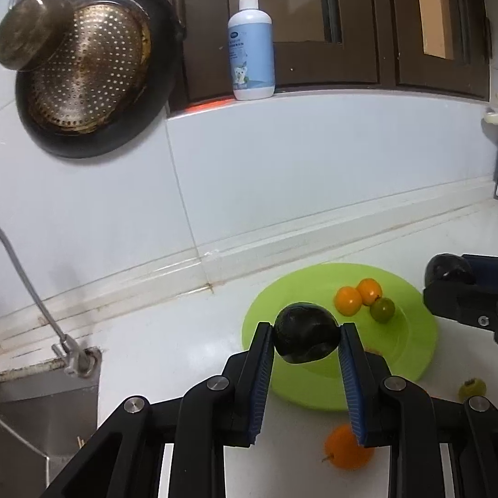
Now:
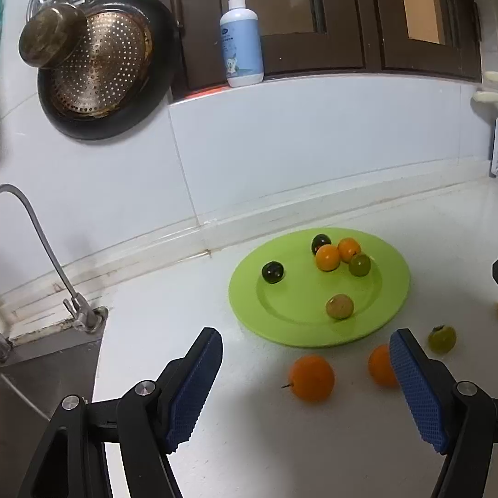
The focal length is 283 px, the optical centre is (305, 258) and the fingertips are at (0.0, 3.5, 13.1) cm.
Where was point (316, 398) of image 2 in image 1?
[355, 468]
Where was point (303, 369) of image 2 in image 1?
[340, 439]
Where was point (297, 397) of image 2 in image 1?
[335, 466]
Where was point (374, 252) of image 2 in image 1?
[396, 295]
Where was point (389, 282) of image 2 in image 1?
[415, 330]
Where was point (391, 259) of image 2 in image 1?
[415, 303]
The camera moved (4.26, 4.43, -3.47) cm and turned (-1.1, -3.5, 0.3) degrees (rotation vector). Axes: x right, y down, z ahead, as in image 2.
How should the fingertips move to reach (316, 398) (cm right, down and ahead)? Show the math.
Match in image 1: (355, 468)
Lens distortion: too large to triangulate
Depth by eye: about 20.7 cm
Right of the camera: about 0.8 cm
Down from the camera: about 11.2 cm
Offset = (right, down, depth) - fingertips = (0.8, 11.2, 20.7) - (0.0, 3.5, 13.1) = (0.8, 7.7, 7.6) cm
Would the fingertips close on that exact spot? no
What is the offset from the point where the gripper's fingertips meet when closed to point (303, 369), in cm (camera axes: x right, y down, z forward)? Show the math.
Match in image 1: (340, 439)
Lens distortion: too large to triangulate
Depth by eye: about 21.3 cm
Right of the camera: about -0.2 cm
Down from the camera: about 8.8 cm
Offset = (right, down, depth) - fingertips = (-0.2, 8.8, 21.3) - (0.0, 3.5, 13.1) = (-0.2, 5.3, 8.2) cm
Would the fingertips close on that exact spot? no
